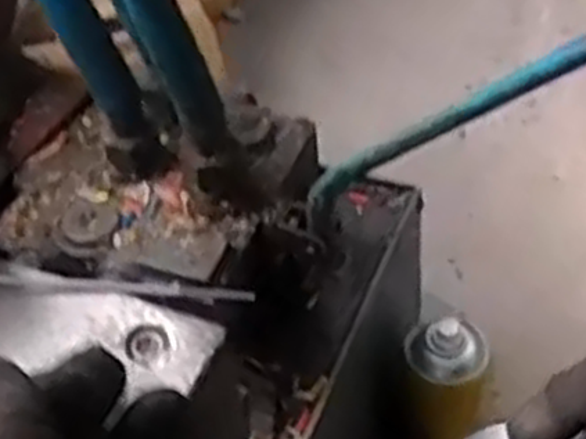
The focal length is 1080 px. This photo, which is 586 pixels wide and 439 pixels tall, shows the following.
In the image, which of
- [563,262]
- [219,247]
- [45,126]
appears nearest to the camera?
[219,247]

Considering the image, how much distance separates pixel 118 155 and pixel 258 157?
0.289 ft

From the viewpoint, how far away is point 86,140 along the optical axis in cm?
70.1

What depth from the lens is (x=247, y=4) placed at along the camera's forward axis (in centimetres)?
137.6

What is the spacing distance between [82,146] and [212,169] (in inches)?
4.53

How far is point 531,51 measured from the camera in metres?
1.332

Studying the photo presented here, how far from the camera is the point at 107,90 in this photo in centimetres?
61.8

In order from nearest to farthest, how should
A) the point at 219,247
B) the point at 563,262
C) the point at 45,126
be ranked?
the point at 219,247
the point at 45,126
the point at 563,262

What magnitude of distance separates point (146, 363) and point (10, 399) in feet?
0.788

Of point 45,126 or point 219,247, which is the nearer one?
point 219,247

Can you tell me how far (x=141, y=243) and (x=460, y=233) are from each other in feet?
1.703

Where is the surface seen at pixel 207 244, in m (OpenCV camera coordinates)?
(-0.049, 0.015, 0.622)

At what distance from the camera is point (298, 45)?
4.427 ft

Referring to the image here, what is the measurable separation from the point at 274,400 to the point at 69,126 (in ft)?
0.749

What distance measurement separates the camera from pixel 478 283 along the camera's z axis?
1.060 meters

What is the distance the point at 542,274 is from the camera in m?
1.065

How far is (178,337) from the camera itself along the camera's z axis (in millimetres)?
469

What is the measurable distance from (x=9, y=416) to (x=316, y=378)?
46.9 cm

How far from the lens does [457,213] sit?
109.0 centimetres

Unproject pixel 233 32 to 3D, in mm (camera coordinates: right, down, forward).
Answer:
(-74, -232, 1358)

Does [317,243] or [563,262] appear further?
[563,262]

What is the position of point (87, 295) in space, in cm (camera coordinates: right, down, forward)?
(-9.3, 3.5, 49.1)

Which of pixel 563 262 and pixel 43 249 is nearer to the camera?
pixel 43 249
